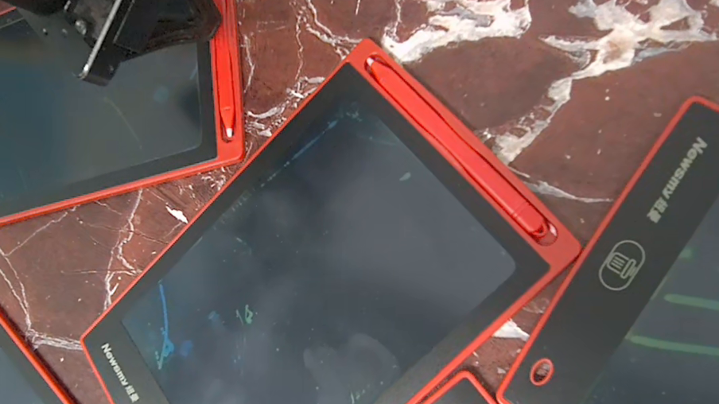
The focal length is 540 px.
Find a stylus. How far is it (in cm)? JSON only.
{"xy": [399, 89], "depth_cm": 26.6}
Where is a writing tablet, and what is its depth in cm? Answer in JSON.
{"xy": [373, 245], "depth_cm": 25.8}
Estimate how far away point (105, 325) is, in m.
0.302
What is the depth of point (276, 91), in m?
0.294
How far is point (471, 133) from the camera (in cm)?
25.1
